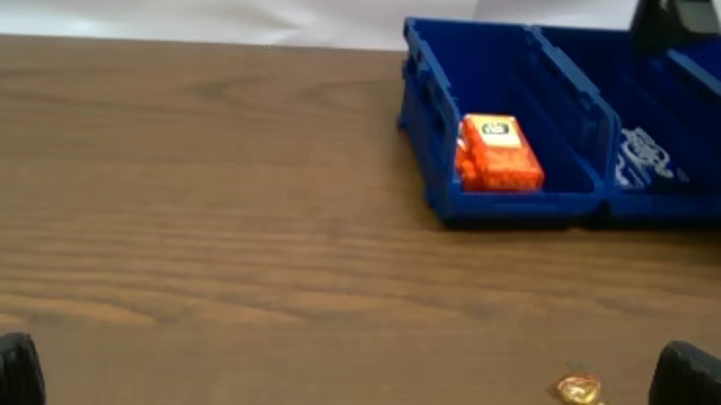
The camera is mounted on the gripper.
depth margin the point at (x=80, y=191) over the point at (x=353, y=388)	0.091 meters.
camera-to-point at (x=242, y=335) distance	0.320 meters.
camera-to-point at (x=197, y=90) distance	0.520 meters.
